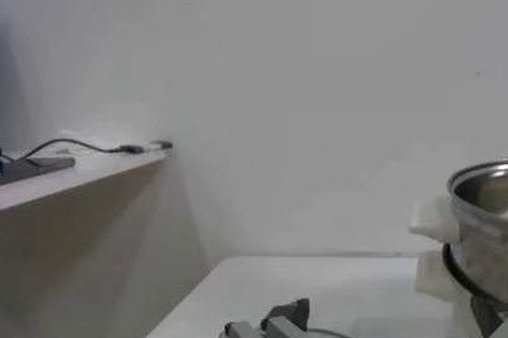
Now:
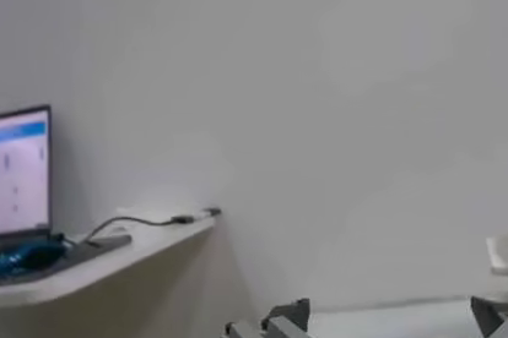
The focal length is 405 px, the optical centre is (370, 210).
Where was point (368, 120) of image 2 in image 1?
[329, 73]
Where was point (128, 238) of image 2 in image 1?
[71, 161]
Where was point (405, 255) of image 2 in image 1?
[350, 209]
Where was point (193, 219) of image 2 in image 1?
[142, 150]
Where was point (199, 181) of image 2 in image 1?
[152, 112]
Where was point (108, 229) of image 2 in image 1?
[50, 150]
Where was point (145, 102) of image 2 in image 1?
[98, 20]
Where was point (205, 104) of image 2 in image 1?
[163, 33]
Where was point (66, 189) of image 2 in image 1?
[5, 101]
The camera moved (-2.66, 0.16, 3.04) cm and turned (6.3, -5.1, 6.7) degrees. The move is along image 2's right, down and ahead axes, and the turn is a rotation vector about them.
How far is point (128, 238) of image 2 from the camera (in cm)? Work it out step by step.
In image 1: (71, 161)
Lens distortion: small
Corrected for the turn = (71, 161) rotated by (-6.3, 5.1, -6.7) degrees = (123, 238)
Parallax in x = 123 − 128 = -5 px, too small to triangulate
Depth by eye ≈ 59.4 cm
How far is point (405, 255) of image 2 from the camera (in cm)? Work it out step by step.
In image 1: (350, 209)
Lens distortion: small
Corrected for the turn = (350, 209) rotated by (-6.3, 5.1, -6.7) degrees = (389, 254)
Parallax in x = 389 − 405 = -16 px
Pixels from centre = 389 − 370 = 19 px
Depth = (focal length × move right − pixels from centre × move ahead) / parallax = (405 × (-2.66) − 19 × 3.04) / (-16) = (-1077.3 − 57.76) / (-16) = -1135.06 / (-16) = 70.9 cm
